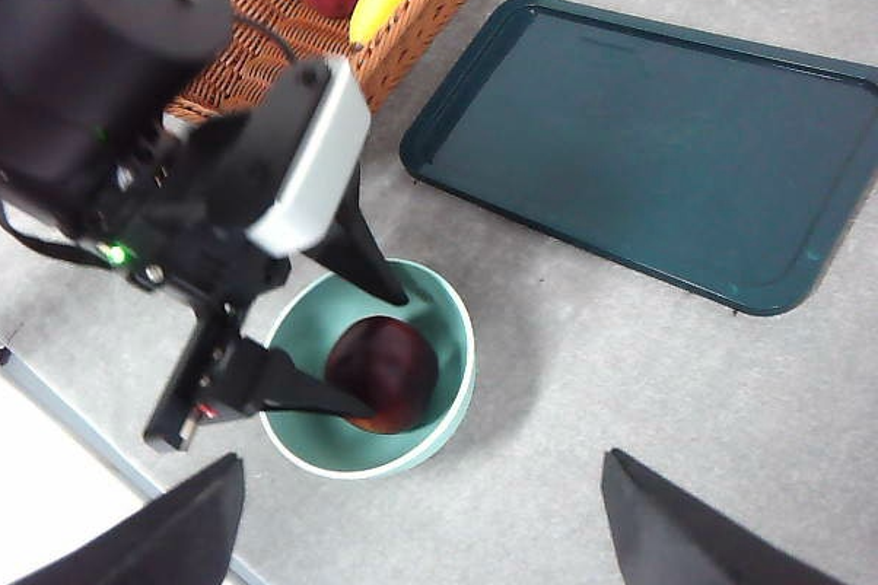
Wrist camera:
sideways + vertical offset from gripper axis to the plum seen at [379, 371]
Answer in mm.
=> It's 22 millimeters left and 71 millimeters down in the gripper's frame.
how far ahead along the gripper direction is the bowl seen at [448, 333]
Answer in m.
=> The bowl seen at [448, 333]: 0.231 meters.
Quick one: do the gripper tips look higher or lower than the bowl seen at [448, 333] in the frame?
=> In the frame, the gripper tips appear lower than the bowl seen at [448, 333].
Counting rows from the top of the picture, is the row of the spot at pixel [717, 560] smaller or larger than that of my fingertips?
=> The row number is larger for the spot at pixel [717, 560].
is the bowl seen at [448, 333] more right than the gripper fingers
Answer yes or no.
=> yes
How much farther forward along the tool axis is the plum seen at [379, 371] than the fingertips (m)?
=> Roughly 0.188 meters ahead of the tips.
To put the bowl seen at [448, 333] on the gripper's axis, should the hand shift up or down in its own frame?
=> Shift down.
